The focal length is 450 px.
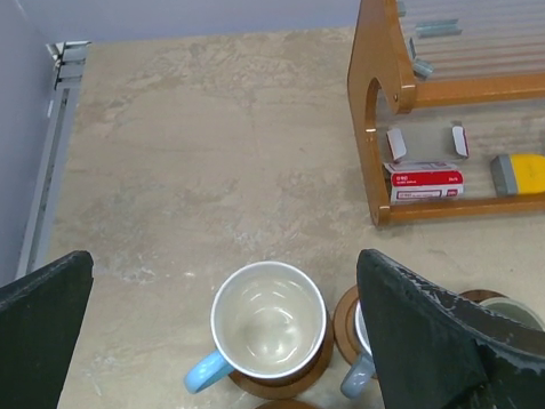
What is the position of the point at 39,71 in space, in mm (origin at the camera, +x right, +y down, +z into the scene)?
(-314, -179, 572)

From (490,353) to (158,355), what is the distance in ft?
1.299

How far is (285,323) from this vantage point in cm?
41.6

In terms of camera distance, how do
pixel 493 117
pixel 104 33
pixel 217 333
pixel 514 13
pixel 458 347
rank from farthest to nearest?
pixel 104 33
pixel 493 117
pixel 514 13
pixel 217 333
pixel 458 347

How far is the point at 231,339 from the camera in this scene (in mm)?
361

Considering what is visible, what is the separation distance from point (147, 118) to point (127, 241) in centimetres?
15.9

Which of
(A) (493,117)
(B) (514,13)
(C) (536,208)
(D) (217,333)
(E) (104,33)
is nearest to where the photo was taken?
(D) (217,333)

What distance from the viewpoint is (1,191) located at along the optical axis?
479 mm

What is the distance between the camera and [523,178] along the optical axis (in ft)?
1.495

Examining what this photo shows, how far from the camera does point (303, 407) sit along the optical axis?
1.285 ft

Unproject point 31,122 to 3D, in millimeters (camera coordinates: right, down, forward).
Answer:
(-309, -104, 546)

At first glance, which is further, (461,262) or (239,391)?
(461,262)

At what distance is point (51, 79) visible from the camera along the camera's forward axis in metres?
0.593

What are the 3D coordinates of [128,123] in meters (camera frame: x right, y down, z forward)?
(-0.177, -0.099, 0.532)

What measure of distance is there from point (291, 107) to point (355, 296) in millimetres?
234

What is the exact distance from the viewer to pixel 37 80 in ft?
1.851

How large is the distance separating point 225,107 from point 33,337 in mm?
457

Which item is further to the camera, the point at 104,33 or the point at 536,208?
the point at 104,33

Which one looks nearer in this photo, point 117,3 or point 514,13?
point 514,13

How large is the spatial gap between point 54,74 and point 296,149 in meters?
0.363

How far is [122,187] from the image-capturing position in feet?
1.629

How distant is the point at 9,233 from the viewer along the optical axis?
49.0 centimetres
